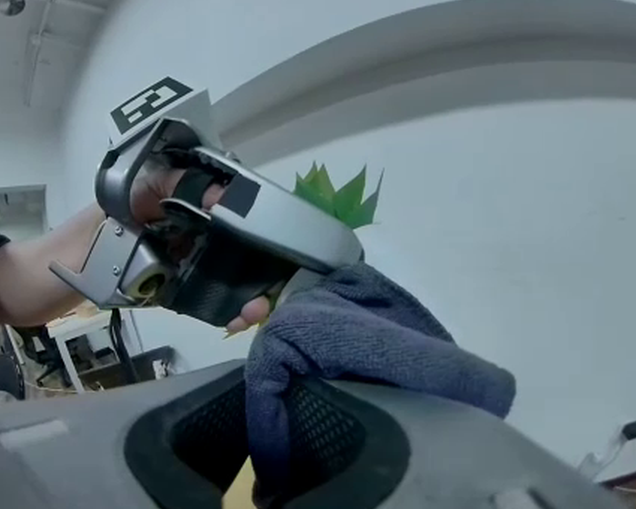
- nearest pick (the cloth at [379, 336], the spot at [454, 312]): the cloth at [379, 336]
- depth order the spot at [159, 92] vs the spot at [385, 225] - farther: the spot at [385, 225]
- depth to the spot at [344, 392]: 79 millimetres
- sensor-to-spot at [446, 273] distance: 508 millimetres
